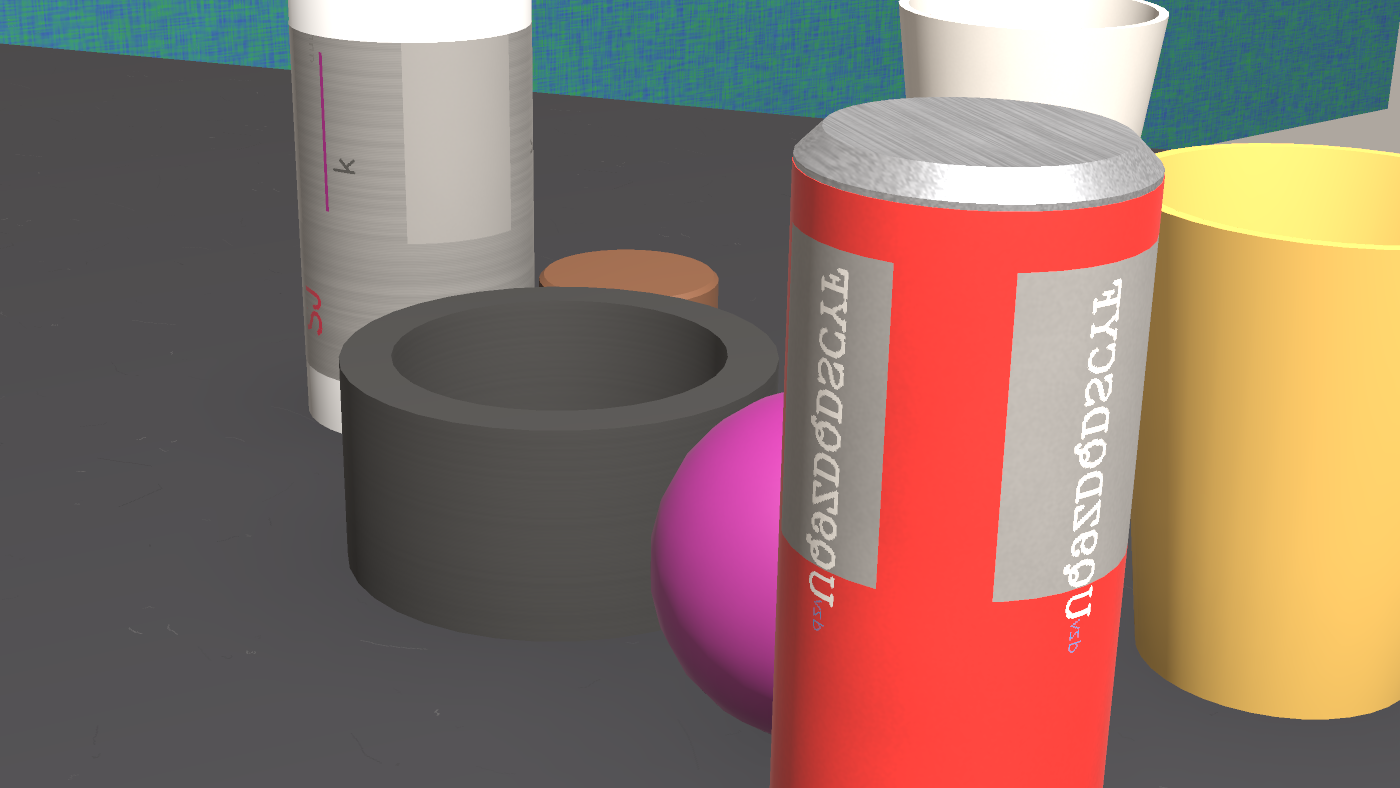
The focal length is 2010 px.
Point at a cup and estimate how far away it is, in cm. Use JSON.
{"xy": [1273, 432], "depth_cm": 37.6}
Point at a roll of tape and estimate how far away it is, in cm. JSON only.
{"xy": [531, 480], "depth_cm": 41.4}
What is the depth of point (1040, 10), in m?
0.66
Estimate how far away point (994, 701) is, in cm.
29.1
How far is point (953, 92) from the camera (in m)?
0.60
